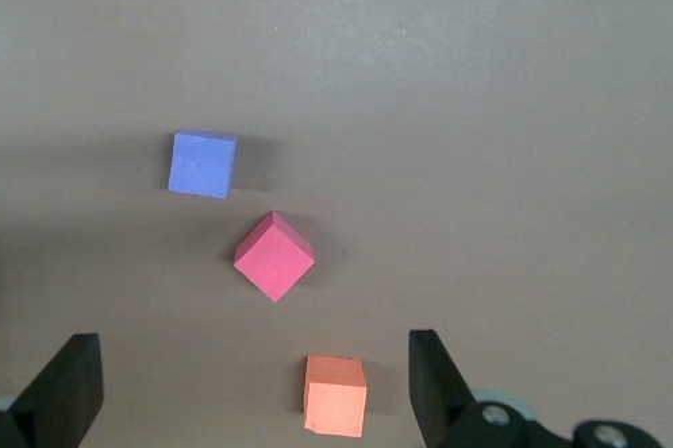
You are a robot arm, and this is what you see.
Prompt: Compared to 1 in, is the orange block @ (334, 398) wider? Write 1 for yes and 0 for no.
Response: 1

